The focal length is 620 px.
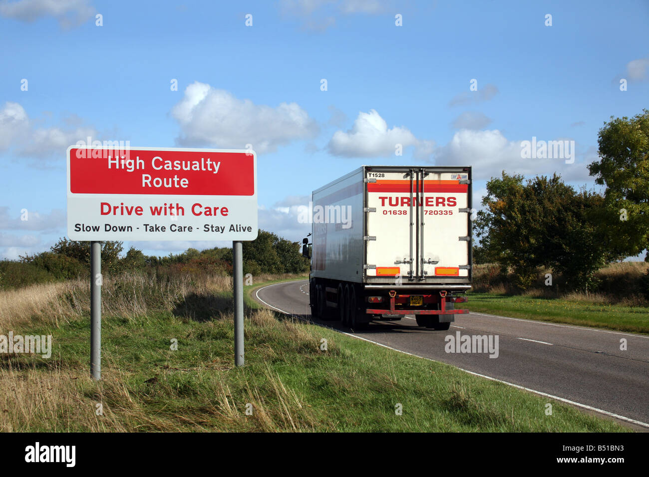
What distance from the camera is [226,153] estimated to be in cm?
932

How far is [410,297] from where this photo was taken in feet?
53.8

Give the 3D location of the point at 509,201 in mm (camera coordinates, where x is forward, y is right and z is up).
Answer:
(40125, 12040, 2389)

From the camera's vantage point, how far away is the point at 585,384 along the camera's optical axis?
31.5 ft

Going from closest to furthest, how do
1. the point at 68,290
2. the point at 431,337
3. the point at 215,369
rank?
the point at 215,369 < the point at 431,337 < the point at 68,290

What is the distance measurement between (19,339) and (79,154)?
5.79 m

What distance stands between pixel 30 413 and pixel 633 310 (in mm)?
24856

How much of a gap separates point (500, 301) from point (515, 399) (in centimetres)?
2513

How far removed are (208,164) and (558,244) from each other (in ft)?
105

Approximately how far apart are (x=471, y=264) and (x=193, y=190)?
9.33 meters

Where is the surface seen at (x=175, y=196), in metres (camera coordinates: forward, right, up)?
(9.23, -2.23, 0.63)

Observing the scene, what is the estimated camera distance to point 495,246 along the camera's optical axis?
43188 mm

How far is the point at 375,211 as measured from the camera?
52.9 ft

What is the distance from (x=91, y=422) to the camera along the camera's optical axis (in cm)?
596

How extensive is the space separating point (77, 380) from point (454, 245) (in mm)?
10769

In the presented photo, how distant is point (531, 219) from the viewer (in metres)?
37.9

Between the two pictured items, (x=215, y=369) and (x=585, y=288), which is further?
(x=585, y=288)

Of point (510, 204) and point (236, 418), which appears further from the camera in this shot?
point (510, 204)

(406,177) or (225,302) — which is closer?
(406,177)

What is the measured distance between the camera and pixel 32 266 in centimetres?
2980

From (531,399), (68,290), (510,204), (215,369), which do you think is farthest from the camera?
(510,204)

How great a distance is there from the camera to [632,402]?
831 centimetres
